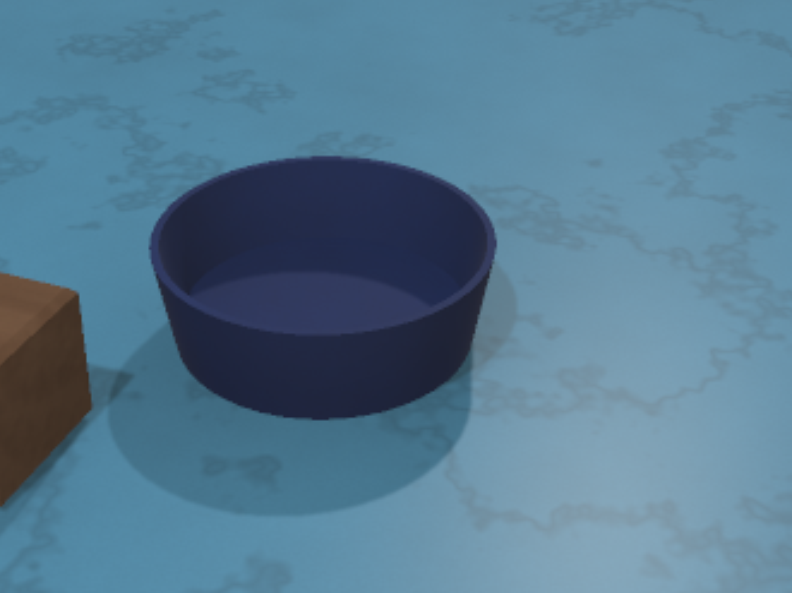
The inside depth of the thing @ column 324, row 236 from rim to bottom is 1.7 centimetres.
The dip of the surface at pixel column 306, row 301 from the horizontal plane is 0 degrees.
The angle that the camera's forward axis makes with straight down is 57 degrees.
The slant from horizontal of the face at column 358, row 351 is 80 degrees.
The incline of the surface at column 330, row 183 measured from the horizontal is 80 degrees.
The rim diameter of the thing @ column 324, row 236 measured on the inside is 6.2 centimetres.
